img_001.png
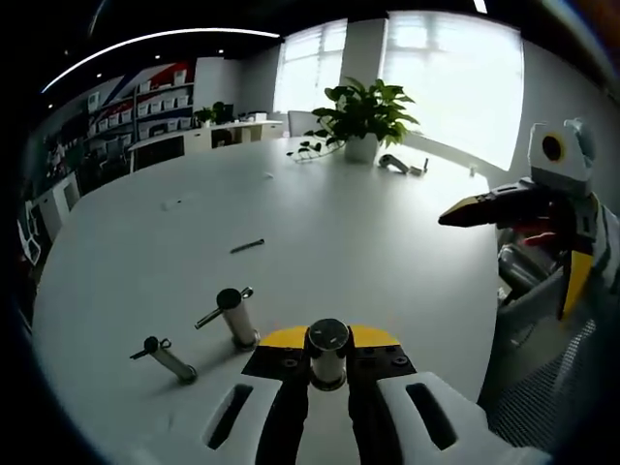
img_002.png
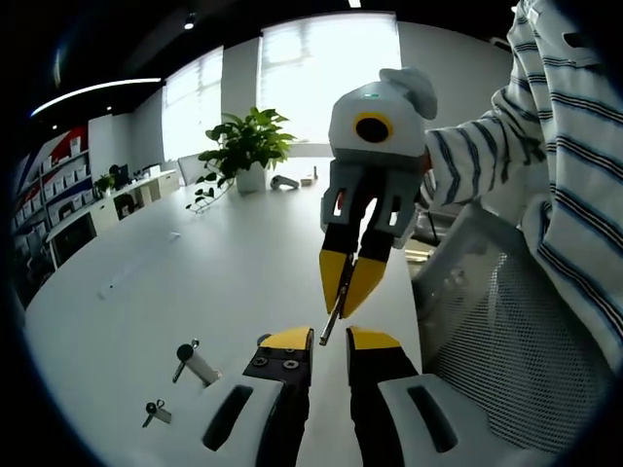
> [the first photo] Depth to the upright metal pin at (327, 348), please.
83 mm
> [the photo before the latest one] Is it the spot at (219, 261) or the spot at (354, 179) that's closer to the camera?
The spot at (219, 261)
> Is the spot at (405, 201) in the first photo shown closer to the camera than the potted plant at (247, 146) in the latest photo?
Yes
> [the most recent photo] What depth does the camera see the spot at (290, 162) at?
1541 mm
